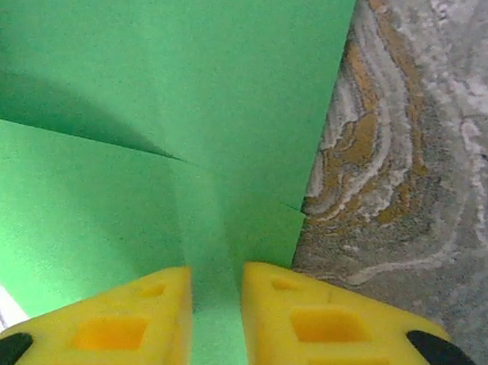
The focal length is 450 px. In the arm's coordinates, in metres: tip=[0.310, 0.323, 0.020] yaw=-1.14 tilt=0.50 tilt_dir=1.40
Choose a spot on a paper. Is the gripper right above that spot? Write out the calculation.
Paper: pixel (214, 299)
Going straight down, the gripper lands at: (223, 281)
Offset right in the picture ≈ -0.002 m
Offset up in the picture ≈ -0.005 m
Picture right, in the arm's axes = (cos(yaw), sin(yaw)) = (cos(-1.14), sin(-1.14)) = (0.418, -0.909)
Picture up, in the arm's axes = (-sin(yaw), cos(yaw)) = (0.909, 0.418)
Move = offset right · picture right + offset up · picture up = -0.002 · (0.418, -0.909) + (-0.005) · (0.909, 0.418) = (-0.005, 0.000) m
New position = tip + move = (0.310, 0.323) + (-0.005, 0.000) = (0.305, 0.323) m
Length of the move = √((-0.005)² + 0.000²) = 0.005 m
Lined up (within 0.02 m)? 0.005 < 0.02, so yes
